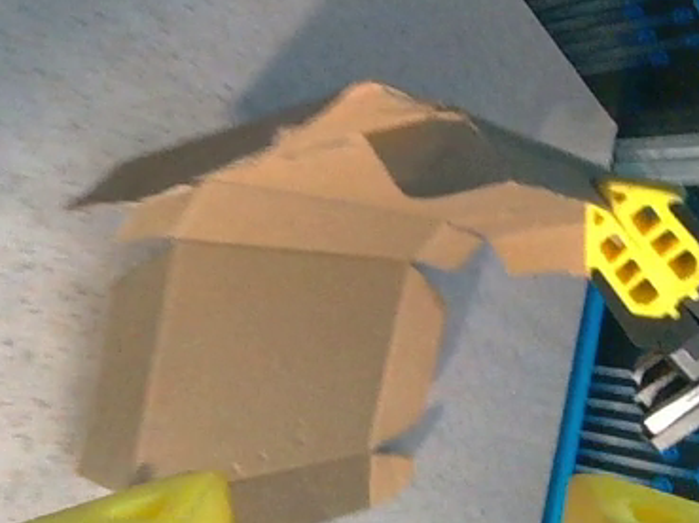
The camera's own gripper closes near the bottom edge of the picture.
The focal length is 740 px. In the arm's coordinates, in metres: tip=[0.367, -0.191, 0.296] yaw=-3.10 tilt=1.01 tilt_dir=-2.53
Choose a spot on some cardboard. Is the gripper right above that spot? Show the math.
Cardboard: at (275, 332)
Spot straight below the gripper: left of the picture
Error right in the picture ≈ 0.235 m
Error up in the picture ≈ -0.020 m
Picture right, in the arm's axes = (cos(yaw), sin(yaw)) = (cos(-3.10), sin(-3.10)) = (-0.999, -0.042)
Picture up, in the arm's axes = (-sin(yaw), cos(yaw)) = (0.042, -0.999)
Move = error right * picture right + error up * picture up = 0.235 * (-0.999, -0.042) + (-0.020) * (0.042, -0.999) = (-0.236, 0.010) m
Target = tip + move = (0.367, -0.191) + (-0.236, 0.010) = (0.131, -0.181) m
Length of the move = sqrt((-0.236)^2 + 0.010^2) = 0.236 m
Lined up (within 0.02 m)? 0.236 >= 0.02, so no
